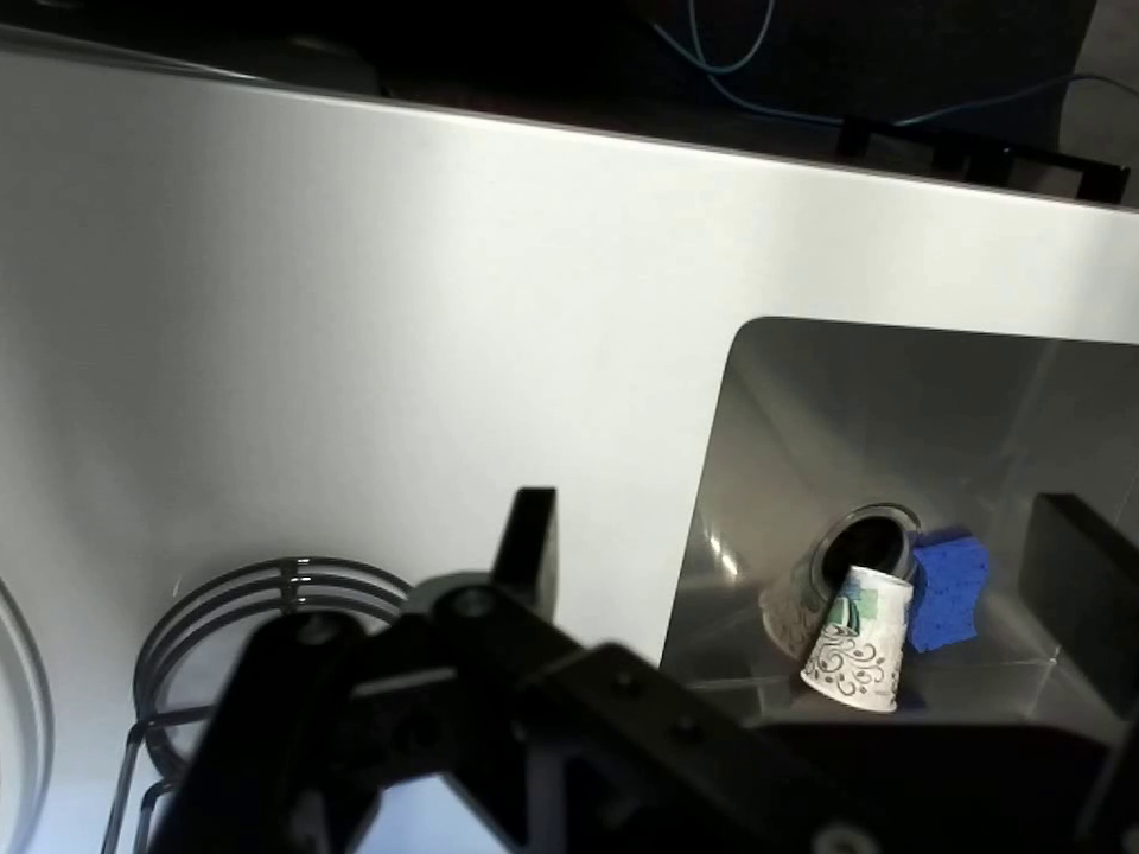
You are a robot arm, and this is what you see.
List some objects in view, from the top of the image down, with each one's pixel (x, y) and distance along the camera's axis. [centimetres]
1. black wire rack: [277, 586], 44.9 cm
2. white paper cup: [854, 660], 82.2 cm

